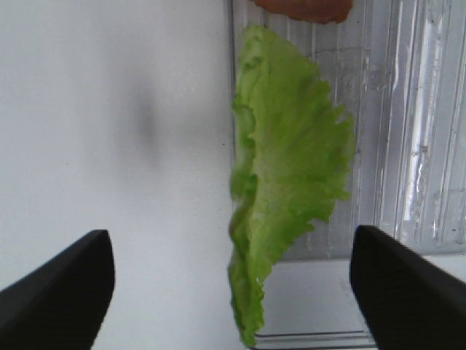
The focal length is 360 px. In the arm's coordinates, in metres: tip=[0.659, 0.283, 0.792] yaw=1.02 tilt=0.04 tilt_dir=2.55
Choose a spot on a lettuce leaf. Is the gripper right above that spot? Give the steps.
Lettuce leaf: at (287, 190)
Spot straight below the gripper: (229, 183)
Offset right in the picture ≈ 0.027 m
Offset up in the picture ≈ 0.001 m
Picture right, in the arm's axes = (cos(yaw), sin(yaw)) = (cos(1.02), sin(1.02)) = (0.523, 0.852)
Picture up, in the arm's axes = (-sin(yaw), cos(yaw)) = (-0.852, 0.523)
Move = offset right × picture right + offset up × picture up = 0.027 × (0.523, 0.852) + 0.001 × (-0.852, 0.523) = (0.013, 0.024) m
New position = tip + move = (0.659, 0.283) + (0.013, 0.024) = (0.672, 0.307) m
Length of the move = √(0.013² + 0.024²) = 0.027 m
Lined up (within 0.02 m)? 0.027 ≥ 0.02, so no
